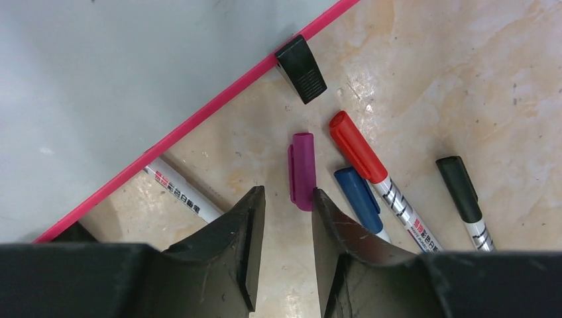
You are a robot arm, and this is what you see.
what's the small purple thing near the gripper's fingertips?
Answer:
a marker cap
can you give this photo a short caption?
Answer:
robot gripper over markers beside a whiteboard
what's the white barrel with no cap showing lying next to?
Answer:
it's lying right by the pink edge of the whiteboard.
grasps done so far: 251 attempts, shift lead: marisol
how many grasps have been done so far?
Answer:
251 attempts
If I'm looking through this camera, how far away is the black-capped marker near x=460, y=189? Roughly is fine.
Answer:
16 centimeters
